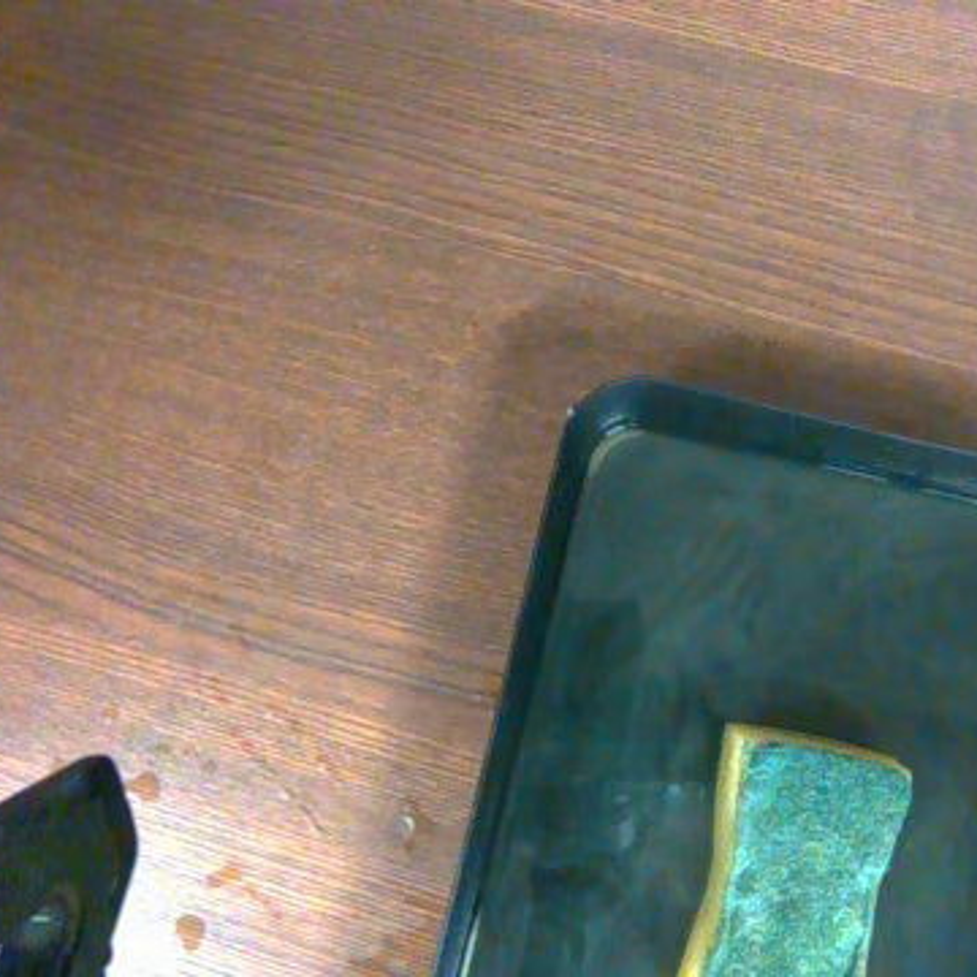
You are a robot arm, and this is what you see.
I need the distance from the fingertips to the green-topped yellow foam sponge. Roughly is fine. The separation between the fingertips and the green-topped yellow foam sponge measures 199 millimeters.
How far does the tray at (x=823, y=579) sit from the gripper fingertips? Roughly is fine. Right now, the tray is 228 millimeters from the gripper tips.
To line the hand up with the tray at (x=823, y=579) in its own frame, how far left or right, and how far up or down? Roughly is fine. The alignment correction needed for the tray at (x=823, y=579) in the tool frame is 88 millimeters right and 90 millimeters down.
